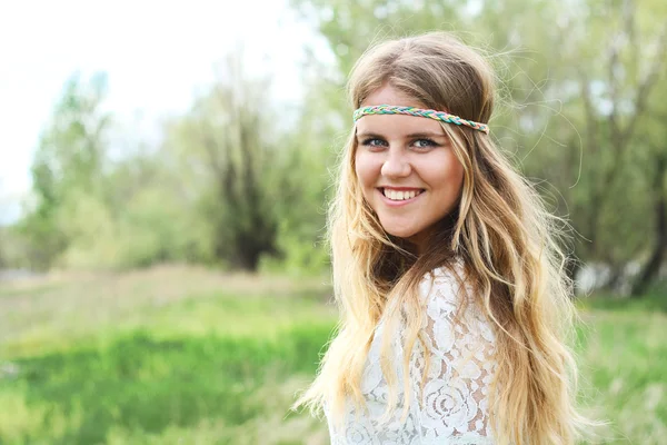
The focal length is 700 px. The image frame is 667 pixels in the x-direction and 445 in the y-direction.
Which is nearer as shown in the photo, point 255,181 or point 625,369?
point 625,369

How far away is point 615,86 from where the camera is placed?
13.1 metres

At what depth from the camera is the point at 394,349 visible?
1.66 m

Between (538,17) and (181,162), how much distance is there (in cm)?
1053

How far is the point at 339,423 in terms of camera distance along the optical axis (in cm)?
180

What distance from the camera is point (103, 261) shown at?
2016 centimetres

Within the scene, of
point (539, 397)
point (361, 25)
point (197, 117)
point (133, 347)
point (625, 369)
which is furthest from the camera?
point (197, 117)

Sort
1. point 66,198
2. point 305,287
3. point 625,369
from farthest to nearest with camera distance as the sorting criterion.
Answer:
point 66,198 → point 305,287 → point 625,369

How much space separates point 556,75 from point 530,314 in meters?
12.0

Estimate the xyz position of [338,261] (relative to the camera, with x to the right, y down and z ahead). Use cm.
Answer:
(2, 12, 222)

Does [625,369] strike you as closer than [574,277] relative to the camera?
Yes

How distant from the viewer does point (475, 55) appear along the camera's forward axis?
74.7 inches

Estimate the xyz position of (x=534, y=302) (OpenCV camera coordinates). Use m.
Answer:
(0.51, 0.20, 1.78)

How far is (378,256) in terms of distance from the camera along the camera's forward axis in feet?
6.78

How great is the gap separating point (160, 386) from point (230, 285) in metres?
8.67

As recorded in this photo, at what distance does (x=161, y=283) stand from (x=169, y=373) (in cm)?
881

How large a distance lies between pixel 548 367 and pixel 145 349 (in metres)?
6.02

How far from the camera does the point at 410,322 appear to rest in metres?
1.59

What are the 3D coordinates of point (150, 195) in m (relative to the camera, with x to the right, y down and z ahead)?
(-5.37, -0.80, 20.66)

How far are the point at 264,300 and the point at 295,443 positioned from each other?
8.26 m

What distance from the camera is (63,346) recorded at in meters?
8.18

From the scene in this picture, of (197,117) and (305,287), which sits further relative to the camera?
(197,117)

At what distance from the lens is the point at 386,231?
2.05 metres
